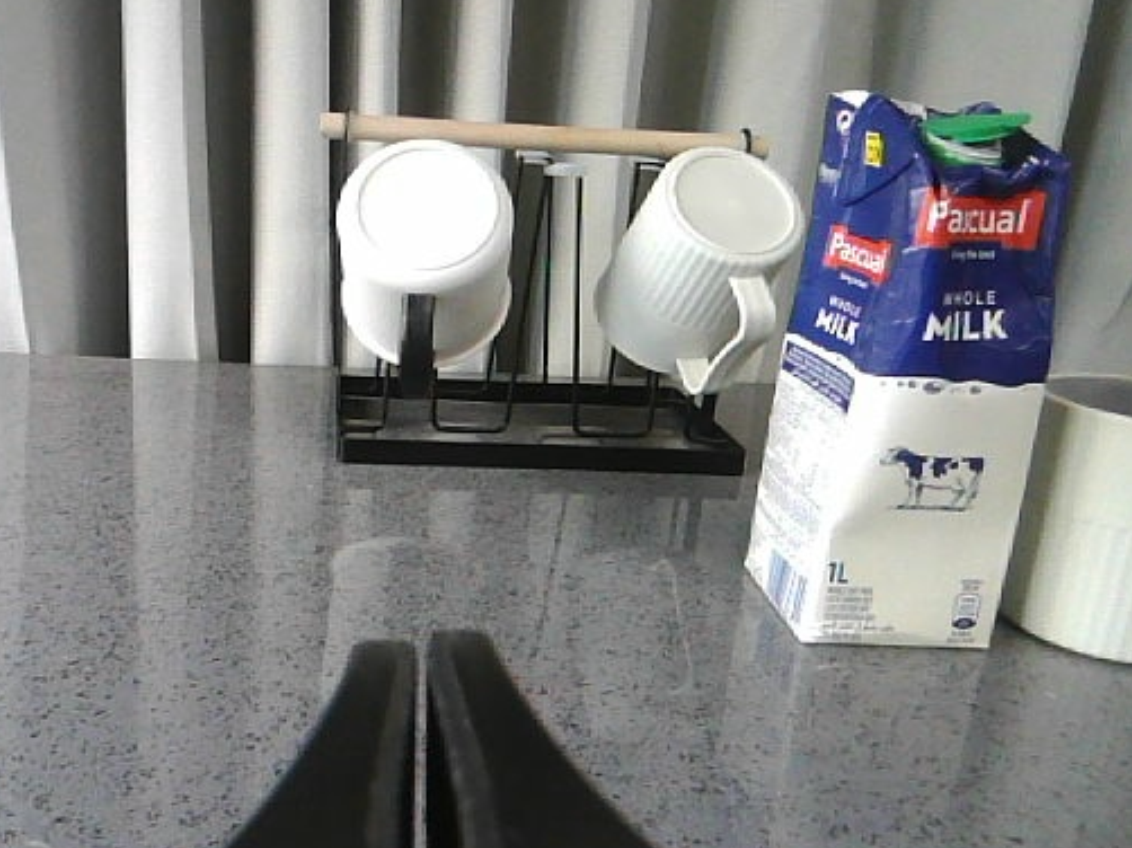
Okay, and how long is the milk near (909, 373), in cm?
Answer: 20.0
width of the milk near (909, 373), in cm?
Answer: 10.0
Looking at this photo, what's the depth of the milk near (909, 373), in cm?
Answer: 39.1
